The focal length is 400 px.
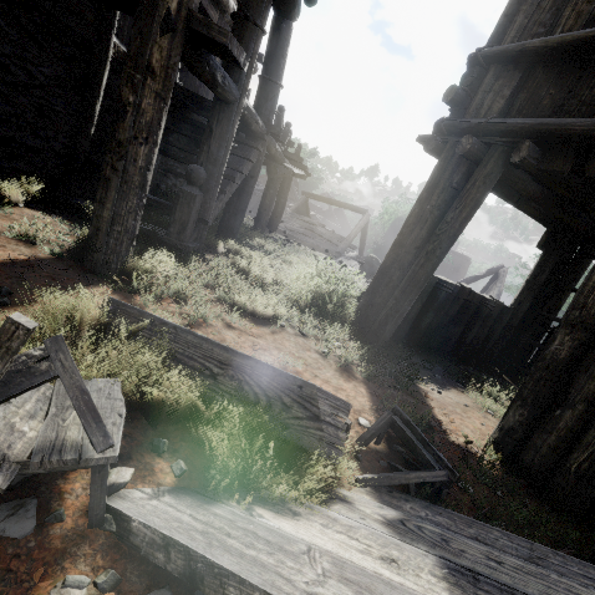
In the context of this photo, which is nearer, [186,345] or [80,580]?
[80,580]

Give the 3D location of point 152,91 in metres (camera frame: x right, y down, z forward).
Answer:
(-1.27, -1.78, 3.51)

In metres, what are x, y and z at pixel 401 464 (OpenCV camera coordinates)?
(0.72, 1.17, 2.76)

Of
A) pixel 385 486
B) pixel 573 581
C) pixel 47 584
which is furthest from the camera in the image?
pixel 385 486

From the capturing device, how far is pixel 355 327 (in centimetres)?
541

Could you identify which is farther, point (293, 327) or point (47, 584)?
point (293, 327)

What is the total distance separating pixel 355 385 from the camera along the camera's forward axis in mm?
3817

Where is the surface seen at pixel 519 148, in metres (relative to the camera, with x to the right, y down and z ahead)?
(2.28, -1.52, 4.23)

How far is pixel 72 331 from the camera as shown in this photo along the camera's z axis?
2428mm

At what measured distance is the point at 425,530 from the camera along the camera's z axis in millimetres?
1812

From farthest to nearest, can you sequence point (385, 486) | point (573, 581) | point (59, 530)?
point (385, 486) → point (573, 581) → point (59, 530)

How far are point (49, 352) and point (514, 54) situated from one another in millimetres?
5559

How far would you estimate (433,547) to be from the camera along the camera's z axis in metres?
1.64

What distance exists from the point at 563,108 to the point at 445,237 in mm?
1652

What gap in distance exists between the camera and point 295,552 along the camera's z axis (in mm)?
1359

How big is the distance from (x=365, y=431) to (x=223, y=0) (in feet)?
33.8

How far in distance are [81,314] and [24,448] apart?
1.26m

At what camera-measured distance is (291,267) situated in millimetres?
9029

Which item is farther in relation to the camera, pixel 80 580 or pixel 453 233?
pixel 453 233

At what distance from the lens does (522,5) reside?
16.1 ft

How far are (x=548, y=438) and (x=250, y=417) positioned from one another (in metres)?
2.60

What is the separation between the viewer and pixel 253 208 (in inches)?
1828

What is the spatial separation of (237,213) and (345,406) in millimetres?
6506
